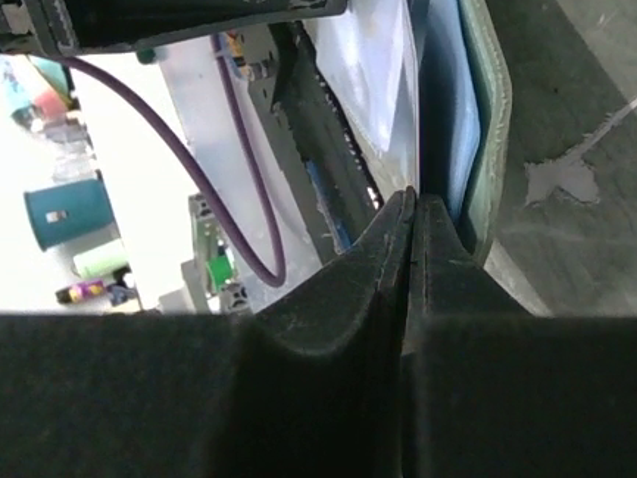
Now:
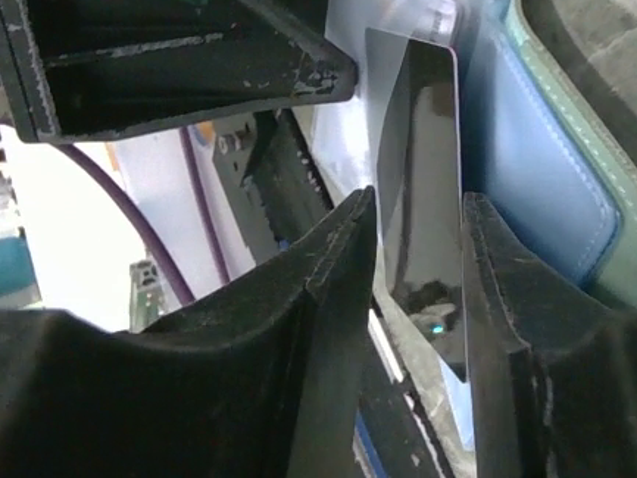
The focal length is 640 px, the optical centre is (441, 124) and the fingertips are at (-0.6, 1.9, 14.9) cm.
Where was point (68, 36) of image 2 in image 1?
out of view
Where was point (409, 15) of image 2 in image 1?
out of view
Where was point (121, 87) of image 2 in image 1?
[131, 3]
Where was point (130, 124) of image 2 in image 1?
[140, 37]
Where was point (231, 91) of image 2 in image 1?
[232, 7]
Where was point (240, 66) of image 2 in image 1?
out of view
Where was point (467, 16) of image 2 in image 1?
out of view
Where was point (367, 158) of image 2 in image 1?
[359, 69]
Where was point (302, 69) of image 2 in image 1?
out of view
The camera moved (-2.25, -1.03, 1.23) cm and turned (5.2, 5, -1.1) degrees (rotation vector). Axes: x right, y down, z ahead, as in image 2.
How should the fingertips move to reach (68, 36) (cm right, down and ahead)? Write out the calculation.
Match in image 1: out of view, so can't triangulate
Depth by eye ≈ 15.7 cm
Right of the camera = (x − centre x) × depth / focal length = (68 − 441) × 15.7 / 640 = -9.2 cm
Down from the camera = (y − centre y) × depth / focal length = (36 − 124) × 15.7 / 640 = -2.2 cm
From the fingertips = (right, down, depth) − fingertips = (-9.2, -2.2, 15.7) − (-0.6, 1.9, 14.9) = (-8.6, -4.1, 0.8) cm
Would closing now pinch that exact spot? no
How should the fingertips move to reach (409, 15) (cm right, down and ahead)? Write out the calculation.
Match in image 1: out of view, so can't triangulate
Depth by eye ≈ 16.4 cm
Right of the camera = (x − centre x) × depth / focal length = (409 − 441) × 16.4 / 640 = -0.8 cm
Down from the camera = (y − centre y) × depth / focal length = (15 − 124) × 16.4 / 640 = -2.8 cm
From the fingertips = (right, down, depth) − fingertips = (-0.8, -2.8, 16.4) − (-0.6, 1.9, 14.9) = (-0.2, -4.7, 1.5) cm
Would closing now pinch that exact spot? no
